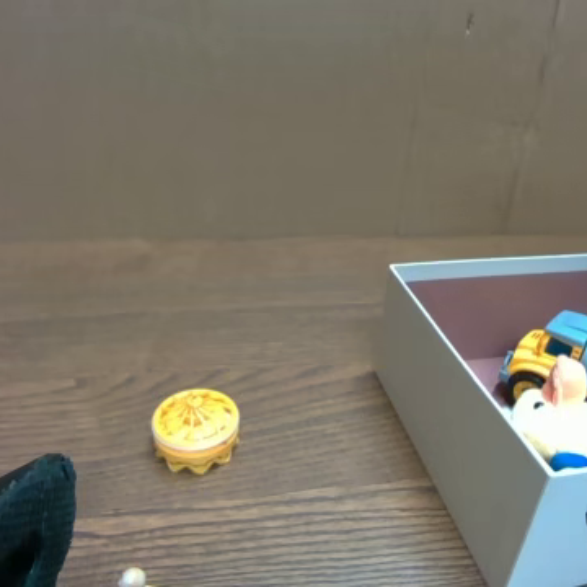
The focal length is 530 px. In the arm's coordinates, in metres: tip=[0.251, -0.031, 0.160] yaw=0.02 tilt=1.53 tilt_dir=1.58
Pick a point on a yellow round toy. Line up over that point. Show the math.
Yellow round toy: at (198, 414)
Where the gripper would land: below the picture
Error right in the picture: about -0.069 m
Error up in the picture: about 0.176 m
Picture right, in the arm's axes = (cos(yaw), sin(yaw)) = (cos(0.02), sin(0.02)) = (1.000, 0.020)
Picture up, in the arm's axes = (-sin(yaw), cos(yaw)) = (-0.020, 1.000)
Move = error right * picture right + error up * picture up = -0.069 * (1.000, 0.020) + 0.176 * (-0.020, 1.000) = (-0.073, 0.175) m
Target = tip + move = (0.251, -0.031) + (-0.073, 0.175) = (0.178, 0.144) m
Distance to move = sqrt((-0.073)^2 + 0.175^2) = 0.190 m
Lined up before the move (within 0.02 m)? 0.190 >= 0.02, so no
